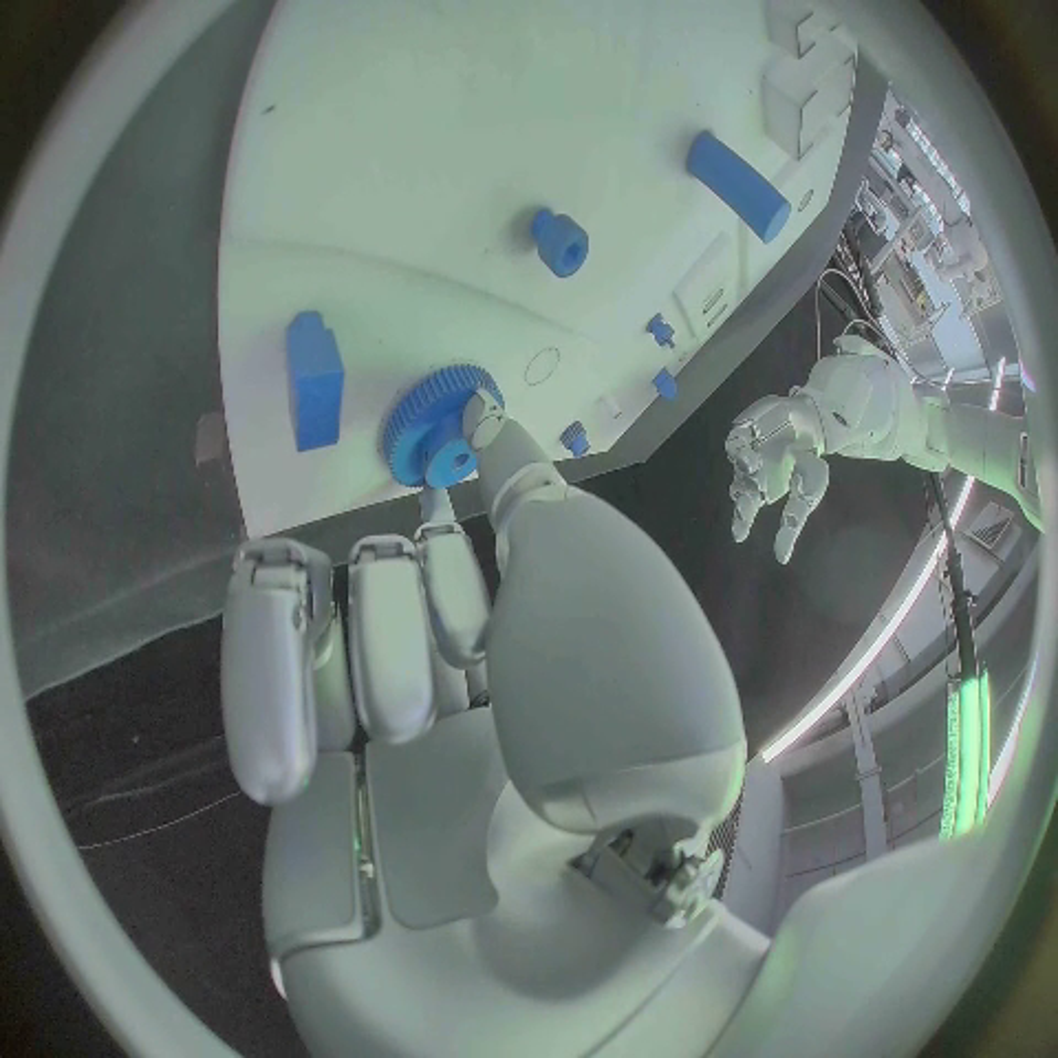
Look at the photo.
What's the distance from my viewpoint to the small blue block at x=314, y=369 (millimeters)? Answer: It's about 55 mm away.
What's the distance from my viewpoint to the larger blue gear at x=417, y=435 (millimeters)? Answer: It's about 119 mm away.
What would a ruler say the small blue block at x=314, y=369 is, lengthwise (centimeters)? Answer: Around 3 cm long.
